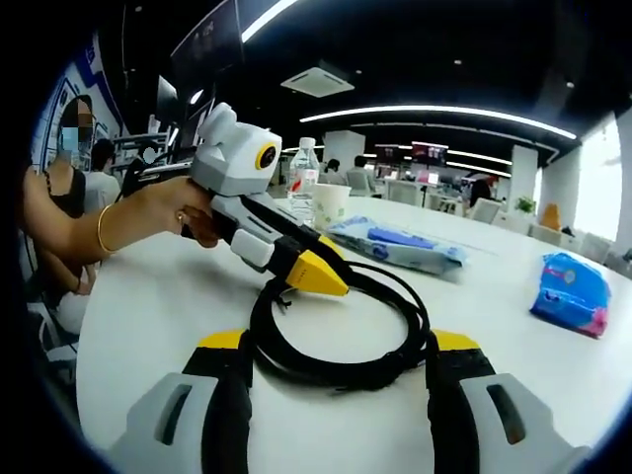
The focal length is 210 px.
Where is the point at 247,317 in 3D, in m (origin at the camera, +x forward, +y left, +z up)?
(0.148, 0.068, -0.062)

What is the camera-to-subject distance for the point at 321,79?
2.523 m

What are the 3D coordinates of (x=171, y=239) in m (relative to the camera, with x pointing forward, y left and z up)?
(0.289, 0.286, 0.001)

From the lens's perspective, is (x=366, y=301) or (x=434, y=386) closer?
(x=434, y=386)

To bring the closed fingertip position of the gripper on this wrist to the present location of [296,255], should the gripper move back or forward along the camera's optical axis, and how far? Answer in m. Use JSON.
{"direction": "forward", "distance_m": 0.034}

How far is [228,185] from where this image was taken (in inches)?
6.09

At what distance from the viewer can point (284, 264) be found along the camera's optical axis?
0.162m

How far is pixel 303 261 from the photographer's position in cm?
16.3

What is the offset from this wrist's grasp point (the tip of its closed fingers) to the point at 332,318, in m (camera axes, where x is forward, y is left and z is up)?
(0.033, 0.012, -0.008)

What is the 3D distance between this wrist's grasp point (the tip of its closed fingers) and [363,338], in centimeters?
2.3

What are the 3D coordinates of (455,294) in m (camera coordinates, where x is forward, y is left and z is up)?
(0.205, -0.141, -0.063)

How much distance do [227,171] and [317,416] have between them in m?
0.179

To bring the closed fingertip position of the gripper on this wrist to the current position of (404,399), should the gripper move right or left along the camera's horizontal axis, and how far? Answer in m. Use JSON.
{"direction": "right", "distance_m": 0.029}

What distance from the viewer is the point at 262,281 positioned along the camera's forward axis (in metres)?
0.206

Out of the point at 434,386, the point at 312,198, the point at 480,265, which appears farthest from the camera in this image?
the point at 312,198

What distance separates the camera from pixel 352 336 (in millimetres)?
142

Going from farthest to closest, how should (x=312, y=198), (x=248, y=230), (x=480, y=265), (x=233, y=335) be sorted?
(x=312, y=198), (x=480, y=265), (x=248, y=230), (x=233, y=335)

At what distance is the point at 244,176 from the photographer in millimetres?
165

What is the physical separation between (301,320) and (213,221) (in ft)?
0.404

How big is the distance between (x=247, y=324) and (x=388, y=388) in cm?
10.9

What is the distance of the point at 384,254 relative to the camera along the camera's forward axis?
27.6 centimetres

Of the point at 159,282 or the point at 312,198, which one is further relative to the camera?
the point at 312,198

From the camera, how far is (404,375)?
105 millimetres

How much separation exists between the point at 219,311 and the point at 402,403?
150 millimetres

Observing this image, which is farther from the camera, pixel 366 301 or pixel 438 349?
pixel 366 301

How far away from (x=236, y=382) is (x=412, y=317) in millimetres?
137

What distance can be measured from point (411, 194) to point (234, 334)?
3.083 m
